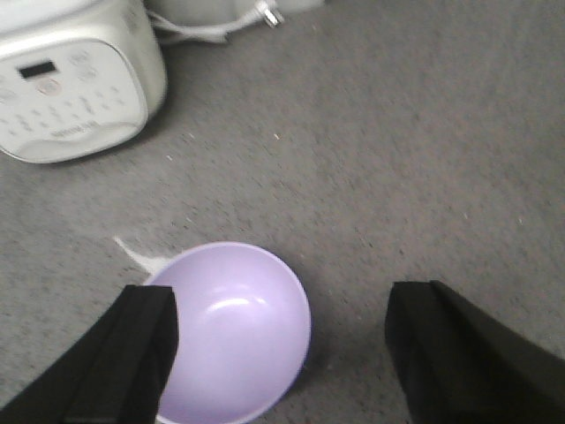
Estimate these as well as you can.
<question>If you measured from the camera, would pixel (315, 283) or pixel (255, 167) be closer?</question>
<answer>Pixel (315, 283) is closest.</answer>
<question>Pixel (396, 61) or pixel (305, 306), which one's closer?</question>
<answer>The closer one is pixel (305, 306).</answer>
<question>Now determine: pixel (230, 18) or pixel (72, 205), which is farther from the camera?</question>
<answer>Pixel (230, 18).</answer>
